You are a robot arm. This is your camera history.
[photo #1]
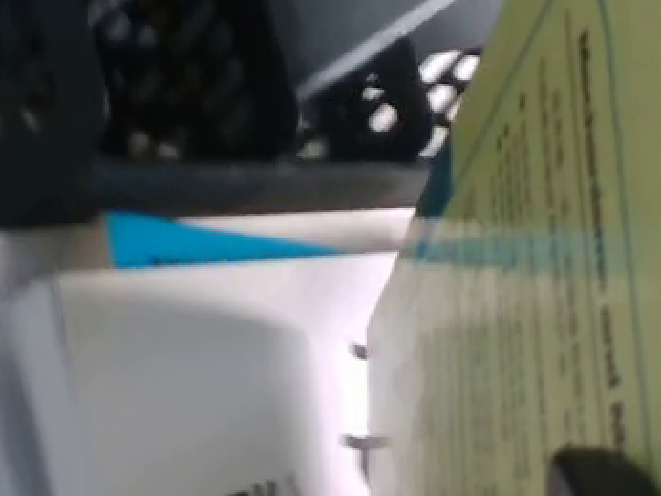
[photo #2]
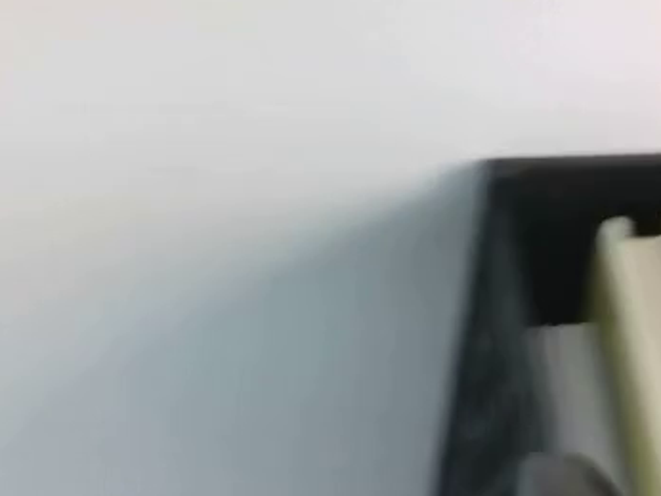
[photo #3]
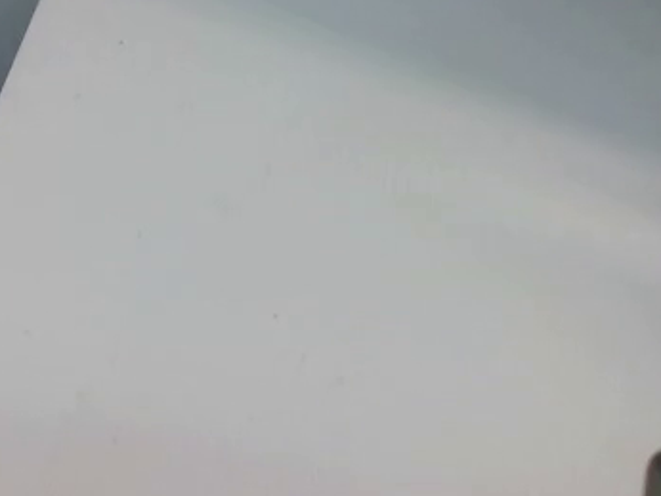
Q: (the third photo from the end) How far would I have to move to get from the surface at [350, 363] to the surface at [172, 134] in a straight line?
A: 10 cm
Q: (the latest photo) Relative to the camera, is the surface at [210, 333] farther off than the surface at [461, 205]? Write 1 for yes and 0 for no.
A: 0
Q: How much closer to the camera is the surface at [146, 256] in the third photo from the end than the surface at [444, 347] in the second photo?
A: 11 cm
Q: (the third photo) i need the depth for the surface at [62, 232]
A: 35 cm
